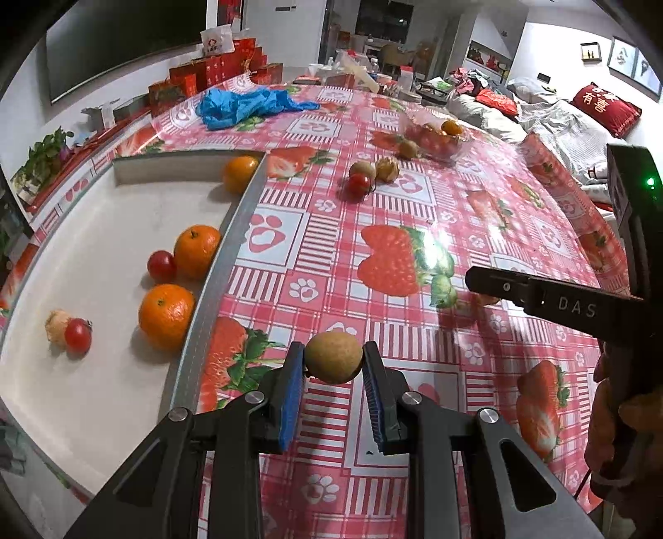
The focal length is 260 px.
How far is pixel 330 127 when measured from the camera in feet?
1.148

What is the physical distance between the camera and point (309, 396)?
134 mm

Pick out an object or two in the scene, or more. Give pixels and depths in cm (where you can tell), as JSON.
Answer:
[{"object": "pale husked fruit", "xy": [56, 326]}, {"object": "cherry tomato", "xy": [78, 337]}, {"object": "small round brown fruit", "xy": [334, 357], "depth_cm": 10.2}, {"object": "white tray", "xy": [104, 249]}, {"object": "orange", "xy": [167, 316], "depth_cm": 11.4}, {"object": "red checked tablecloth", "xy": [414, 216], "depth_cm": 23.9}]

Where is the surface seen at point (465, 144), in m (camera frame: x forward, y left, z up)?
(0.293, -0.191, 0.201)

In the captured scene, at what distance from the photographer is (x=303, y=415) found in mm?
128

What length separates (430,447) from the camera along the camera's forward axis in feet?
0.170

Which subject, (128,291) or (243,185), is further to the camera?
(243,185)

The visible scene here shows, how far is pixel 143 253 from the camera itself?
0.169m

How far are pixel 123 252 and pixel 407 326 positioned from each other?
0.240 m

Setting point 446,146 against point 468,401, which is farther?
point 446,146

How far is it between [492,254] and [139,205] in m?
0.370

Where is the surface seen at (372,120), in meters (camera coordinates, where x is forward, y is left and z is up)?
(0.397, -0.071, 0.298)

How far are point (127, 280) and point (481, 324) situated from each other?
0.920 feet

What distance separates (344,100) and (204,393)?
1.929ft

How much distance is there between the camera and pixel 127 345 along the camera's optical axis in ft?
0.414

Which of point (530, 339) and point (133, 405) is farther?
point (530, 339)

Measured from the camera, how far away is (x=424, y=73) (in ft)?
11.048

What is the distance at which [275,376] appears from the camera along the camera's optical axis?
89 millimetres
